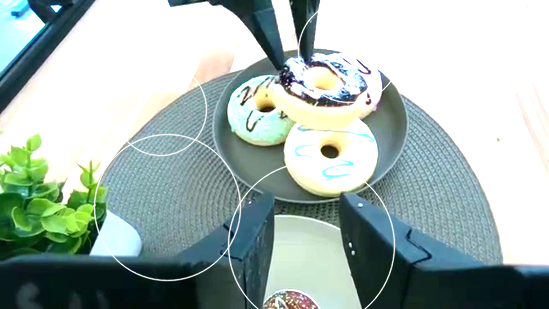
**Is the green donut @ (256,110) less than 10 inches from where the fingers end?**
yes

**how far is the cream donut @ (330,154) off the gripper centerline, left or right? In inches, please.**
That's 1.5 inches right.

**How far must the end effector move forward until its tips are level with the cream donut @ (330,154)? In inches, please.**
Around 5.8 inches to go.

